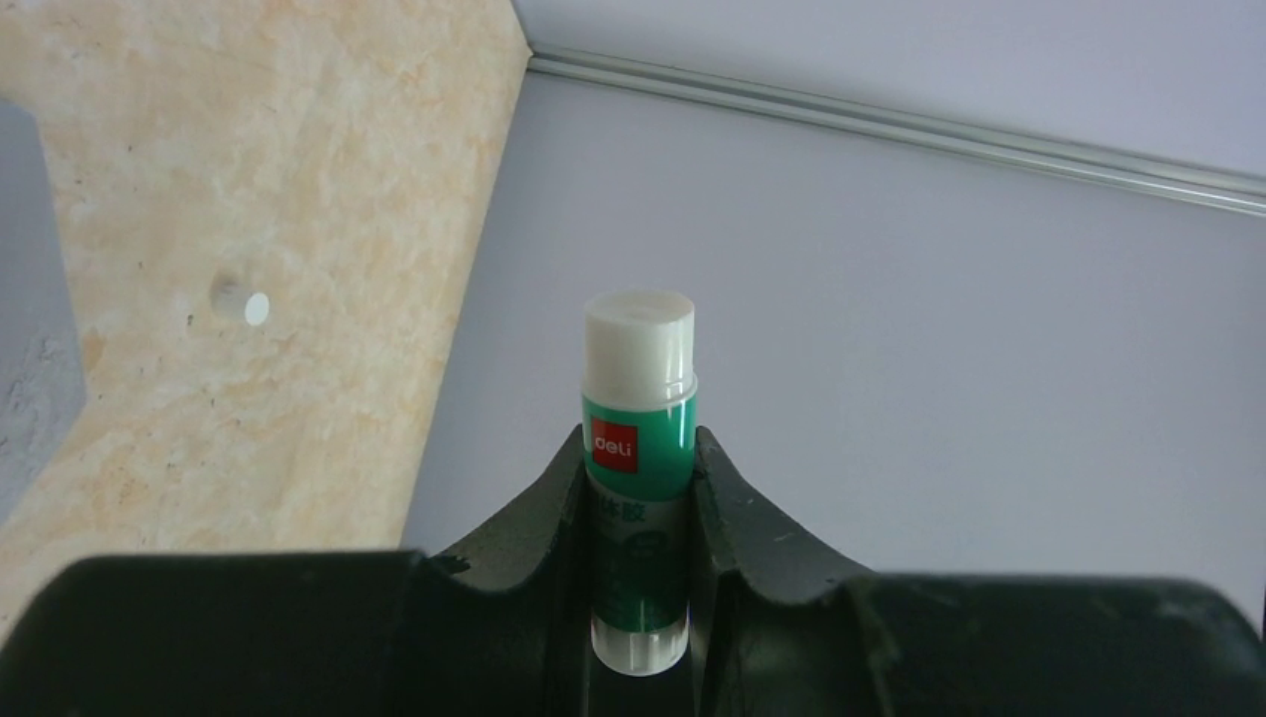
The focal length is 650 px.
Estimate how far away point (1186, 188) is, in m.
0.761
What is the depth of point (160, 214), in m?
0.314
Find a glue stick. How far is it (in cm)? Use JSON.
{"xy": [639, 392], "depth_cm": 10.1}
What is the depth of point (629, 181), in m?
0.799
